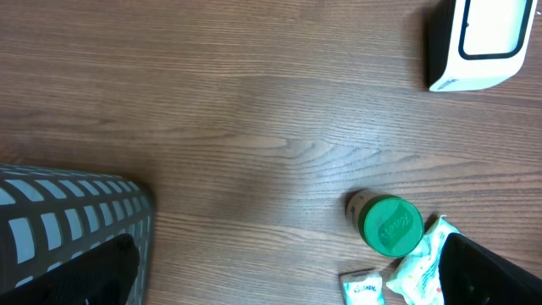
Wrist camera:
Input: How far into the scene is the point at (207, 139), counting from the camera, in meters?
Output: 0.392 meters.
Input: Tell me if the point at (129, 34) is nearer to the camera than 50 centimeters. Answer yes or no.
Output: Yes.
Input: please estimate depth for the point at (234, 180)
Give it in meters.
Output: 0.389 meters.
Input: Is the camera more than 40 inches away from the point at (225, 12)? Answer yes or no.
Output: No.
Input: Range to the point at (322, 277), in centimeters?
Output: 38.2 centimeters.
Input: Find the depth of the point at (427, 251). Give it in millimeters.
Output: 92 millimeters.
